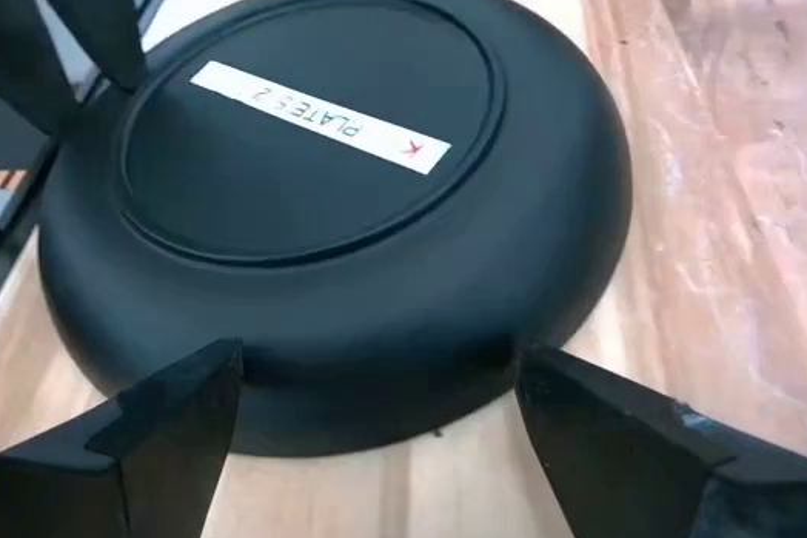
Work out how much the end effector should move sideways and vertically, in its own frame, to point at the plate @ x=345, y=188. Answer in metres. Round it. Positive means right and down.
-0.01, -0.03
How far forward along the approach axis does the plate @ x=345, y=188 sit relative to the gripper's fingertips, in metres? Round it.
0.03
